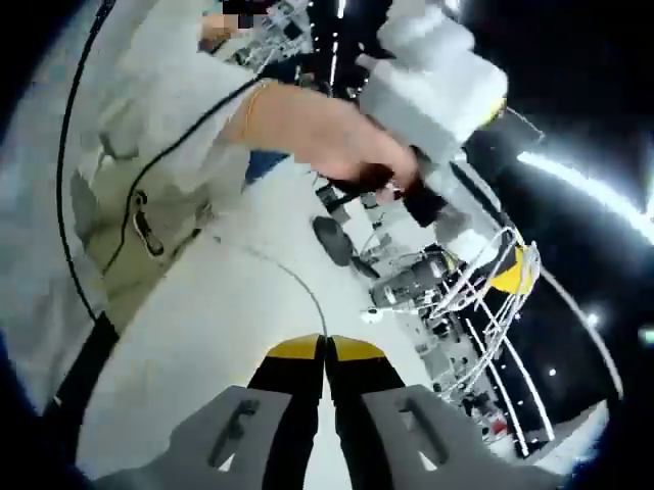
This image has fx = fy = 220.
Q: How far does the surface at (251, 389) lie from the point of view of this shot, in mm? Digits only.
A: 59
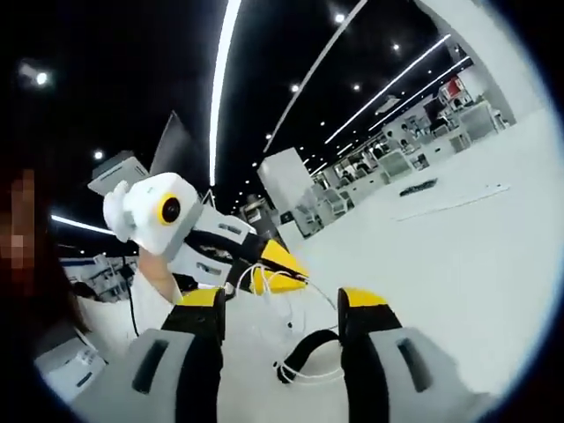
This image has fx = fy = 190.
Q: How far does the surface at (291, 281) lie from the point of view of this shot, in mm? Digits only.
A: 174
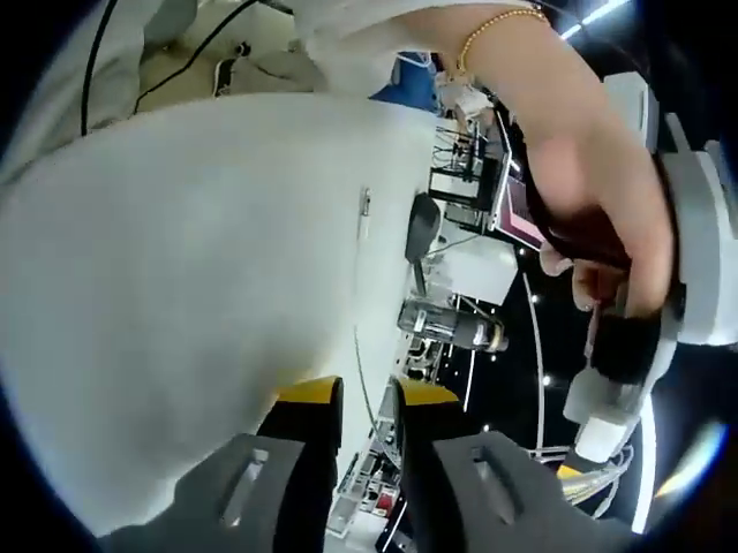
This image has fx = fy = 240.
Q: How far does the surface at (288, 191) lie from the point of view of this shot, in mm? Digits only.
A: 87
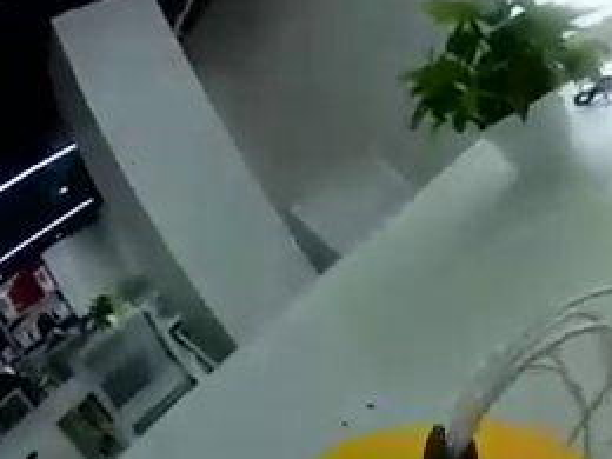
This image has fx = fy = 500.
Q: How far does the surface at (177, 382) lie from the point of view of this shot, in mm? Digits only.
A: 2058
